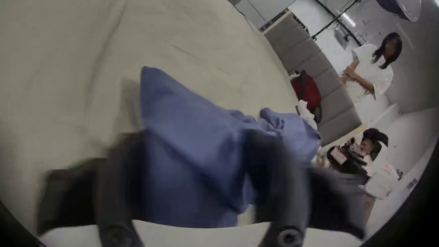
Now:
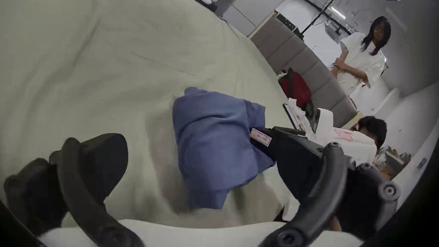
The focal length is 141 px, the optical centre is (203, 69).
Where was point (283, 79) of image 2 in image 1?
[295, 80]
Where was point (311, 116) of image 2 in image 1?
[319, 119]
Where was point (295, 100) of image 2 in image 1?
[305, 102]
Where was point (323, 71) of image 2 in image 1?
[334, 78]
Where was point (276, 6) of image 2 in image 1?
[289, 4]
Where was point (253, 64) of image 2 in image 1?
[270, 62]
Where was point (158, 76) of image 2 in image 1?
[203, 76]
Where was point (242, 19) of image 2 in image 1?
[253, 13]
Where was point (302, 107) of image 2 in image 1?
[311, 110]
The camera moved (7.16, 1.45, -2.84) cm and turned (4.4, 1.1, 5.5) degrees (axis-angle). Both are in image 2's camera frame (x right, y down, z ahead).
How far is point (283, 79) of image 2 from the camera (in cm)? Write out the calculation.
In image 1: (295, 80)
Lens distortion: too large to triangulate
Depth: about 87.5 cm
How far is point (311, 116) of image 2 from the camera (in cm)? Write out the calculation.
In image 1: (319, 119)
Lens distortion: too large to triangulate
Depth: about 70.6 cm
